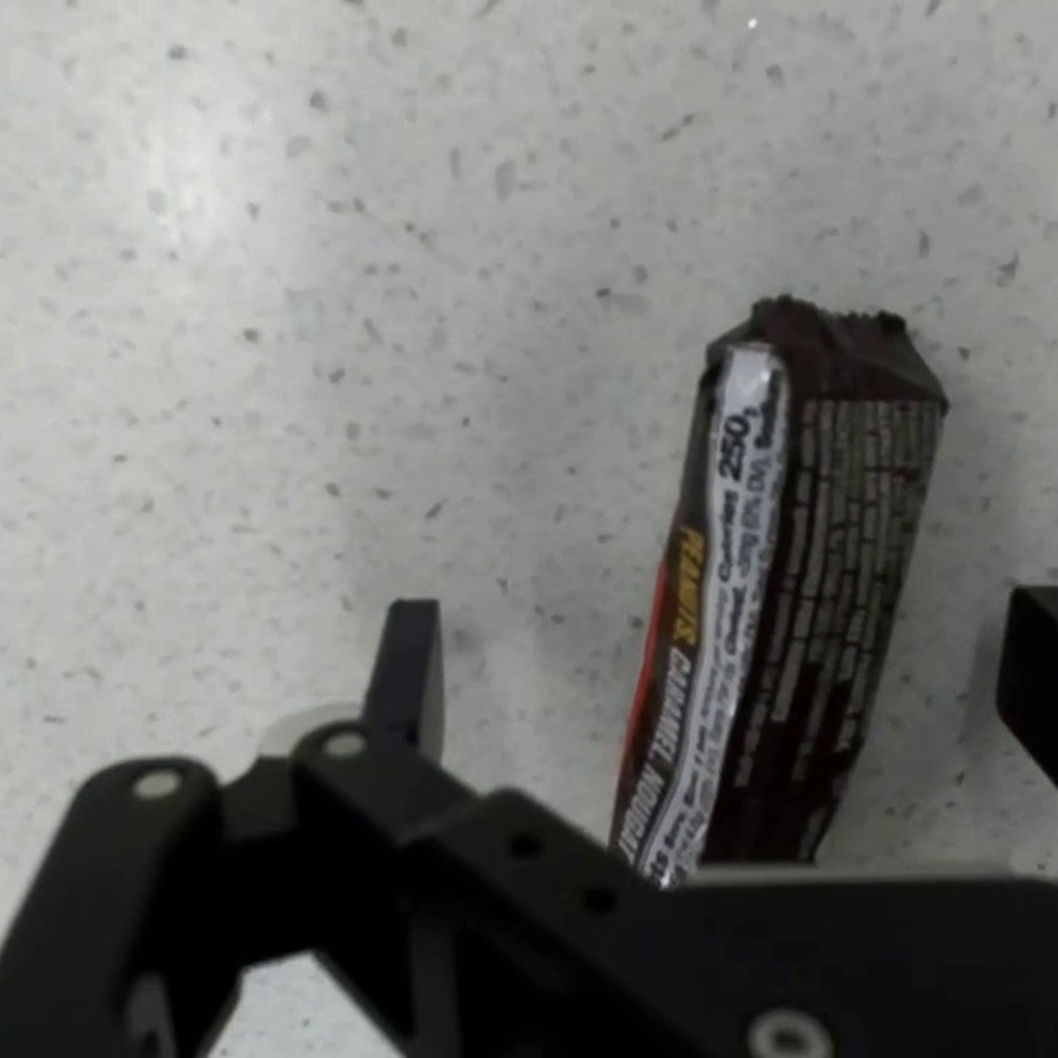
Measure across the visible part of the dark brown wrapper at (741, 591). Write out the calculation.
Actual size ≈ 3.4 cm
Edge pixels: (660, 574), (893, 624)
Size in the image = √((893 − 660)² + (624 − 574)²) = 238 px
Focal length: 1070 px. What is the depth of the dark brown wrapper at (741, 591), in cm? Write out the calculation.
Depth = focal length × actual size / size in the image = 1070 × 3.4 / 238 = 15.3 cm
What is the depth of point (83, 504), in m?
0.166
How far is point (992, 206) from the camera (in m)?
0.152
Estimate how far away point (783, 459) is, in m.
0.138
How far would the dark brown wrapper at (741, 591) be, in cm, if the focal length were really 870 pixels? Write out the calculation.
Depth = focal length × actual size / size in the image = 870 × 3.4 / 238 = 12.4 cm
